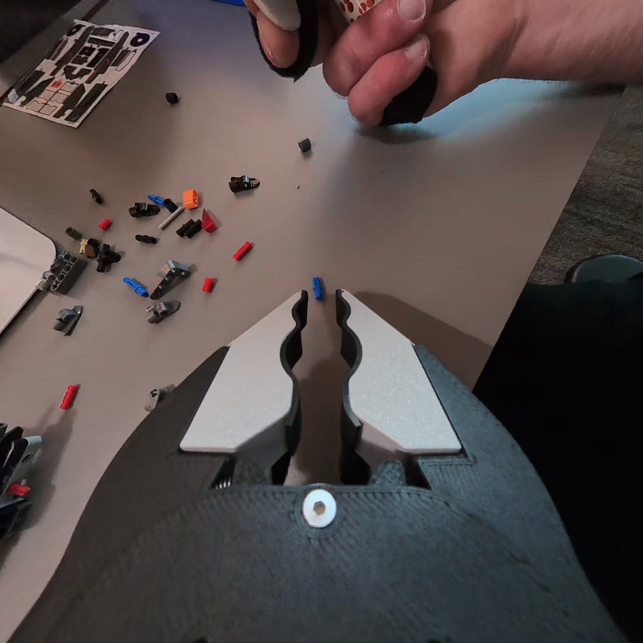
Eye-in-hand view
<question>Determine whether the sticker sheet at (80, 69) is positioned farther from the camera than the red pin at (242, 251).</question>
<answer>yes</answer>
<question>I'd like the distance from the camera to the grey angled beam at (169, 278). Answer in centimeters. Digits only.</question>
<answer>19</answer>
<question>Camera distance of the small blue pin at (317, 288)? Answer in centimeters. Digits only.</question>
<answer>17</answer>
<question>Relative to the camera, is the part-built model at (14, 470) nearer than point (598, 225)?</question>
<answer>yes</answer>
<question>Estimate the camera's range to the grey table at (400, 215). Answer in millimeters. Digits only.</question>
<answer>177</answer>
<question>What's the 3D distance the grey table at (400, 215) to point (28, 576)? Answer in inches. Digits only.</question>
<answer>12</answer>
